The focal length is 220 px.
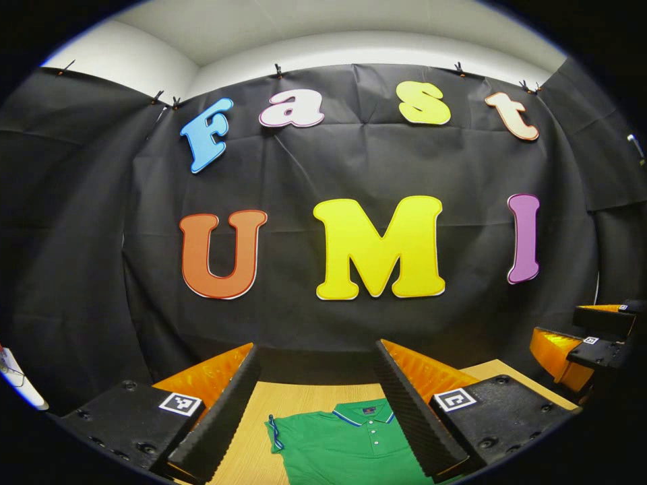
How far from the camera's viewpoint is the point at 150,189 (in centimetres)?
50.3

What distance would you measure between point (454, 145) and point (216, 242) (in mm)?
748

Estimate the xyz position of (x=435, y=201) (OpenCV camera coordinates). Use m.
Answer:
(0.277, -0.115, 0.468)

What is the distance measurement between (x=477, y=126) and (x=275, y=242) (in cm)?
75.0

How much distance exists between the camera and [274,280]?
50.9 cm

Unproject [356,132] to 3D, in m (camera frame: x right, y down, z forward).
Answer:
(0.091, -0.344, 0.511)

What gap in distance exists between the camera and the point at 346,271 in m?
0.495

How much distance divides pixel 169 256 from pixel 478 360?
1024 mm

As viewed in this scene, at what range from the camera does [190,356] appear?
49.6 cm

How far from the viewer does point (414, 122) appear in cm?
49.2

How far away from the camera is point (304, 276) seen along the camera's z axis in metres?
0.505

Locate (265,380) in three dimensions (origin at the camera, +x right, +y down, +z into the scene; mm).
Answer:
(-174, 465, 492)

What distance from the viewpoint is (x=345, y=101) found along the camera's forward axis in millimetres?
513

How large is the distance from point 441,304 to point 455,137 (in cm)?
54.8

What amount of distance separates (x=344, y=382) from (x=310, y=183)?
62.8cm

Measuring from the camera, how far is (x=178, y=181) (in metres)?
0.539

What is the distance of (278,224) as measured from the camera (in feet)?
1.704

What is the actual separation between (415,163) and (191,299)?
0.750 meters
